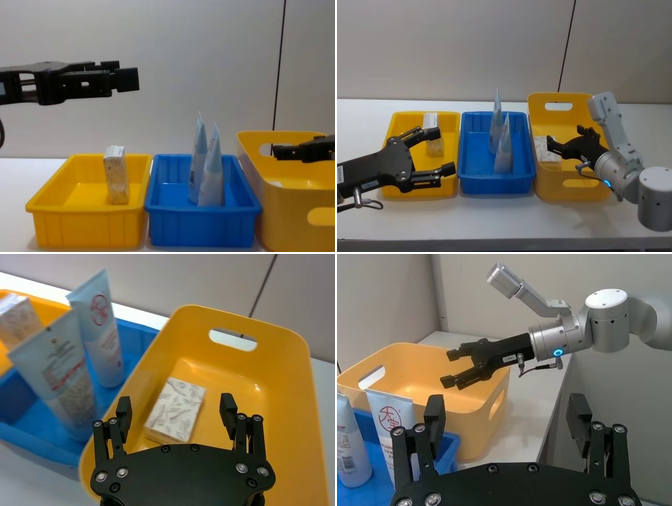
Tell me how far it is between the basket located at (421, 368) and the surface at (402, 386). Reply in plain English.
Answer: It comes to 6.5 cm.
Tell me how far it is between the surface at (509, 348) and the surface at (522, 261). Reply in plain English.
Answer: It comes to 48.5 cm.
Tell me how far it is between the surface at (531, 308) and the surface at (470, 476). Reply in plain English.
Answer: It comes to 30.9 cm.
Tell me how far it is between the surface at (475, 401) and the surface at (546, 484). Reply in plain English.
Answer: It comes to 50.5 cm.
Of the surface at (546, 484) and the basket located at (421, 368), which lies nearer to the camera? Reply in plain English.
Answer: That's the surface at (546, 484).
The surface at (470, 476) — depth? Reply in plain English.
Answer: The surface at (470, 476) sits about 12.2 cm away.
